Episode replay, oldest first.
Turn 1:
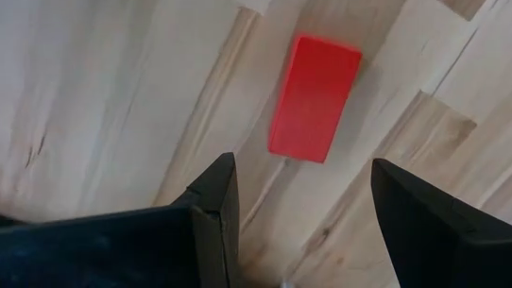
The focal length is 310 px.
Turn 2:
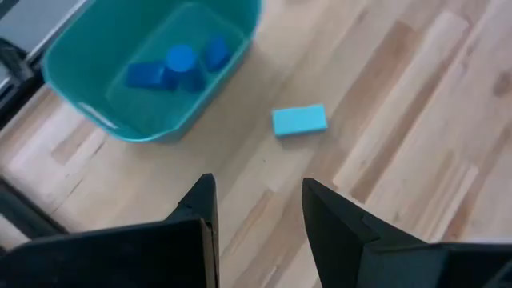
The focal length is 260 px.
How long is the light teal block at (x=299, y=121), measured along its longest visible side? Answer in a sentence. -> At its longest, the light teal block at (x=299, y=121) measures roughly 6.2 centimeters.
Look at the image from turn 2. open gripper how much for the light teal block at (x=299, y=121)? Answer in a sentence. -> To fit around the light teal block at (x=299, y=121), the fingers should spread 3.2 centimeters.
